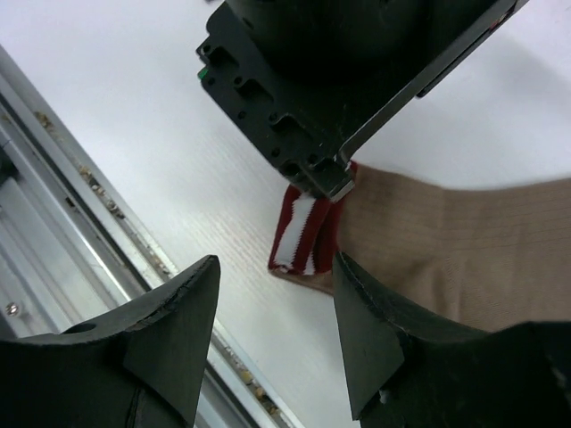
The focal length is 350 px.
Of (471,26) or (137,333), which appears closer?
(137,333)

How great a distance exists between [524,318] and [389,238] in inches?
3.20

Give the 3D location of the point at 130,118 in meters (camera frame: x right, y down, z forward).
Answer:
(-0.113, -0.071, 0.253)

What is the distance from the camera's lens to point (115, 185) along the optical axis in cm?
25.0

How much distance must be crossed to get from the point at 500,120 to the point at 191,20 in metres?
0.215

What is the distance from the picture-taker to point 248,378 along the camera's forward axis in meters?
0.220

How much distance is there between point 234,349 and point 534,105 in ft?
0.756

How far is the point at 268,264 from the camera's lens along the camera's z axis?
8.41 inches

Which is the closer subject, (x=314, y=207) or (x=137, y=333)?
(x=137, y=333)

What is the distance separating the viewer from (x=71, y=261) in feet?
0.825

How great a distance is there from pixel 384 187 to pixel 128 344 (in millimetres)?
176

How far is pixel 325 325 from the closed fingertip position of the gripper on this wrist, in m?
0.083

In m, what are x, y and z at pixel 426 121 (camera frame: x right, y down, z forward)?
(0.083, -0.057, 0.211)

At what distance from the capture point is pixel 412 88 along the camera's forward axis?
10.4 cm

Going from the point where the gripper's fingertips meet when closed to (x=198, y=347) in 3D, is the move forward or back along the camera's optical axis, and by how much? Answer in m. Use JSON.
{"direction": "back", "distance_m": 0.040}

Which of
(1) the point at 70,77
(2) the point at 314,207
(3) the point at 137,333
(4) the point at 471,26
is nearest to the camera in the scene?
(3) the point at 137,333

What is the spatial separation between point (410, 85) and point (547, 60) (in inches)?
6.25

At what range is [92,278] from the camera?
24.7cm

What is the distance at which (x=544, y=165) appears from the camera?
19.6 centimetres

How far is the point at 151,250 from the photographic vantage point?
240 mm

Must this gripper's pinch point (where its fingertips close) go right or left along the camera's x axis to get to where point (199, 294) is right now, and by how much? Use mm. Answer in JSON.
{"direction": "left", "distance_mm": 23}

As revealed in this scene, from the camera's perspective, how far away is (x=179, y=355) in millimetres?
92

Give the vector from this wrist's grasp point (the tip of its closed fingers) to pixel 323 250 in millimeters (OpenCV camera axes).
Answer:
(25, 0, 49)

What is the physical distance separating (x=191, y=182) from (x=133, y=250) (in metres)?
0.062

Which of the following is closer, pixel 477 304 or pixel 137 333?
pixel 137 333

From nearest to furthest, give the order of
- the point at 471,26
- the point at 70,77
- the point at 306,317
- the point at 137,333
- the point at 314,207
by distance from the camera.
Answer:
1. the point at 137,333
2. the point at 471,26
3. the point at 314,207
4. the point at 306,317
5. the point at 70,77

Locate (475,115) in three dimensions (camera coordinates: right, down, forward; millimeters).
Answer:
(110, -59, 206)
